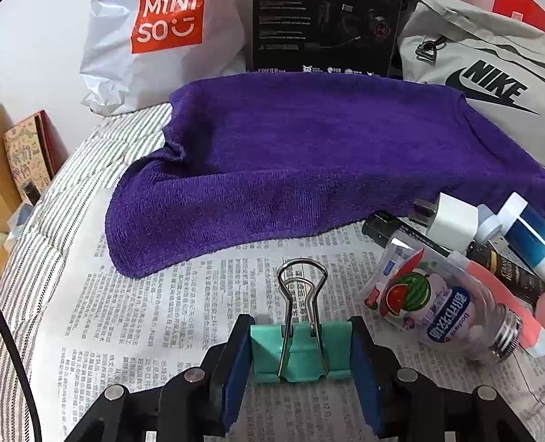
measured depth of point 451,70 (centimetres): 29.7
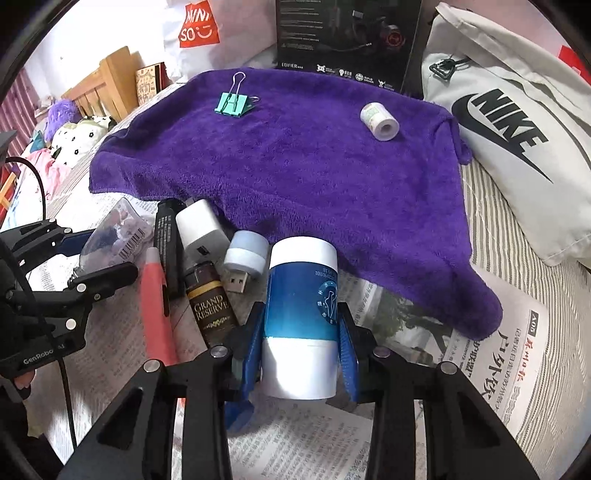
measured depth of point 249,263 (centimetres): 11.9
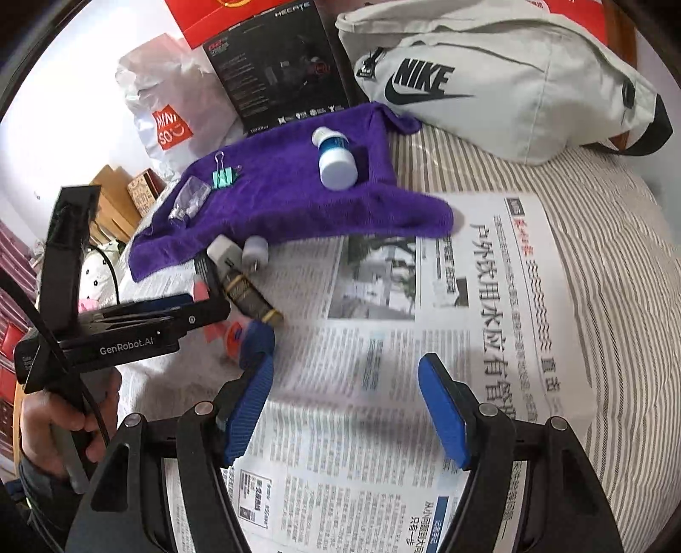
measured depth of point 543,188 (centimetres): 19.3
